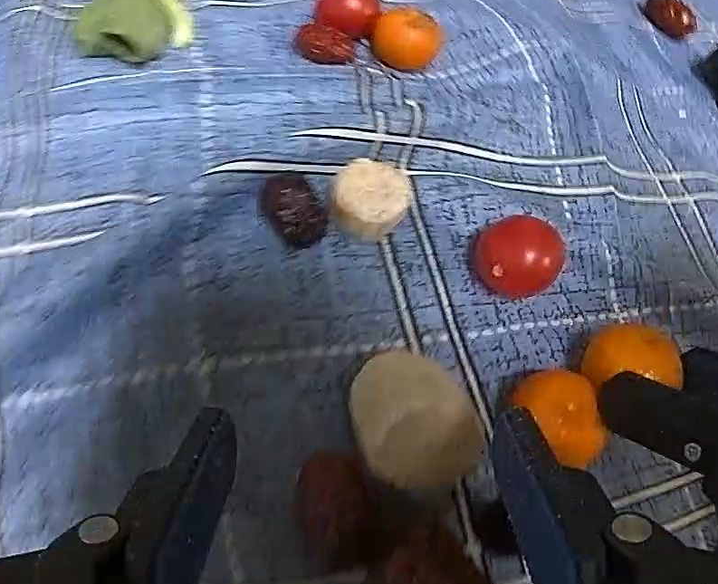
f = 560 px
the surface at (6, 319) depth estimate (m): 0.141
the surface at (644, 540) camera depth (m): 0.067
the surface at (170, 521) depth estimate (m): 0.084
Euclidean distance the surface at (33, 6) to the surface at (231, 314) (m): 0.211
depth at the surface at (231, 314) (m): 0.174
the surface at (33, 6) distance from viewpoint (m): 0.228
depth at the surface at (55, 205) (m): 0.180
